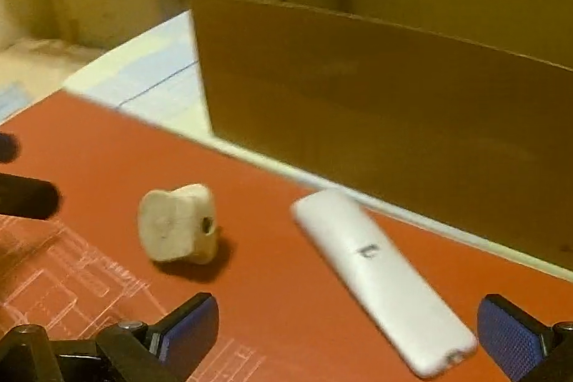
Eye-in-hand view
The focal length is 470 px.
Edge to edge, how wide is the long white plastic remote?
A: 2.3cm
B: 3.7cm
Answer:
B
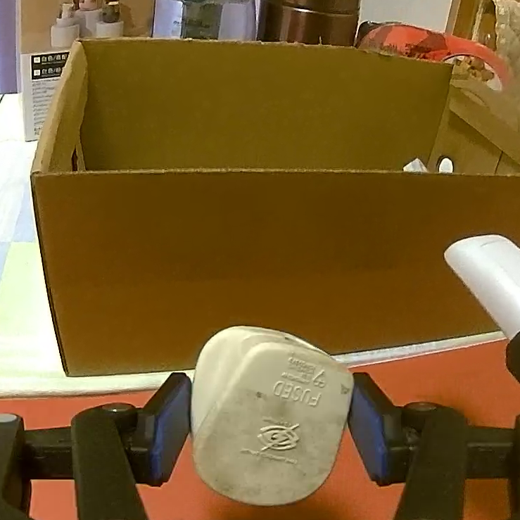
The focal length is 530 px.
Edge to edge, how wide is the cream fused plug adapter at pixel (271, 400)?
A: 8.6cm
B: 2.1cm
C: 4.2cm
Answer:
C
